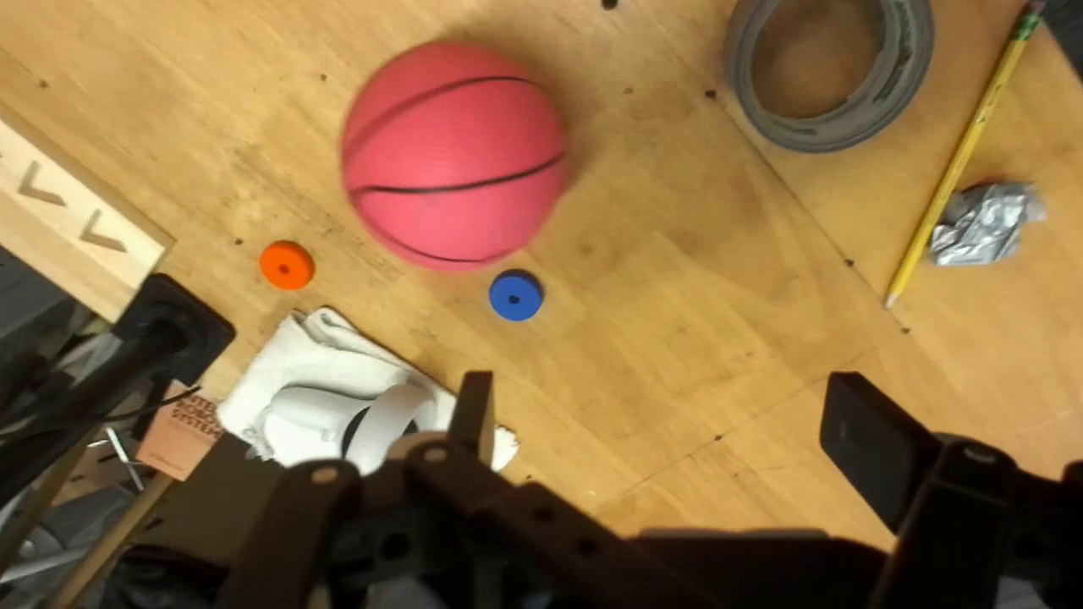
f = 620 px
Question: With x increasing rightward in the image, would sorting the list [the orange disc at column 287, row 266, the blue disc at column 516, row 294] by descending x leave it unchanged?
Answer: no

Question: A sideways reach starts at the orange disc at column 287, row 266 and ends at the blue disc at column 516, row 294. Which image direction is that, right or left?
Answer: right

